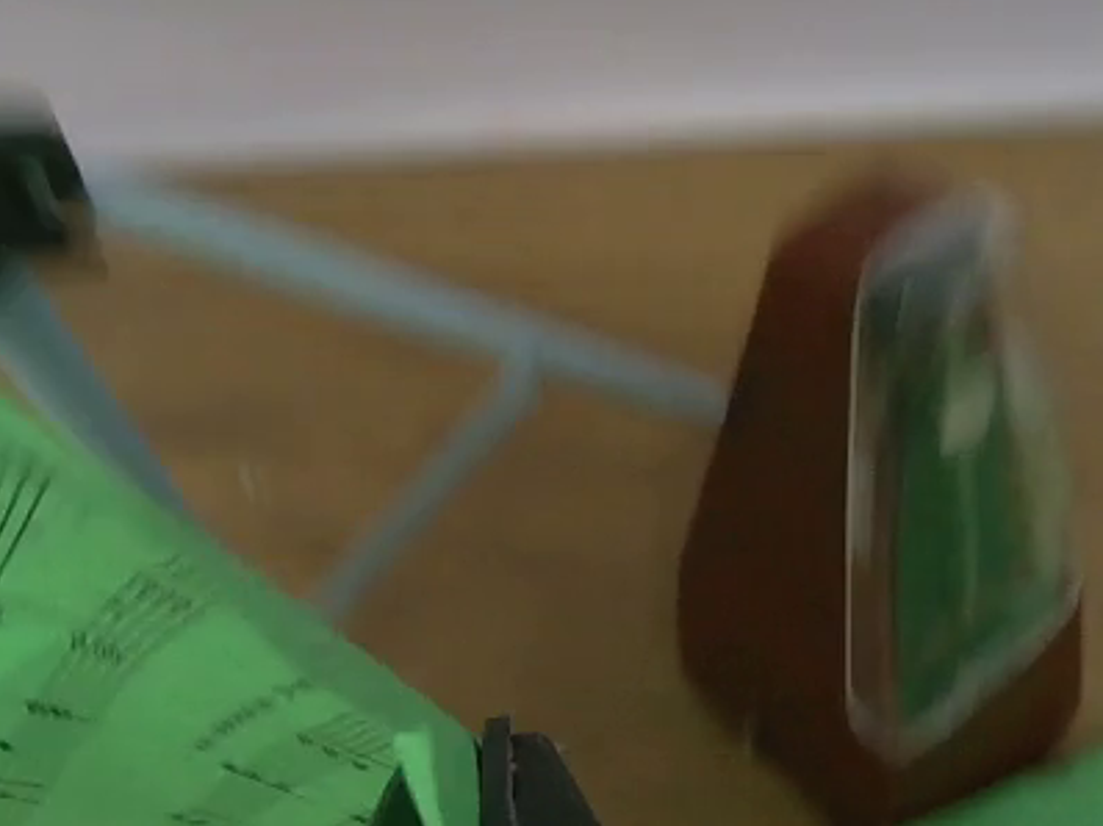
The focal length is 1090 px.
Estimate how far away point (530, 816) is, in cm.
7.5
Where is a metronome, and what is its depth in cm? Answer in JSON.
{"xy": [879, 589], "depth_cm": 26.7}
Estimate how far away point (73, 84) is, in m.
0.73
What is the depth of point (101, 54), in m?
0.71
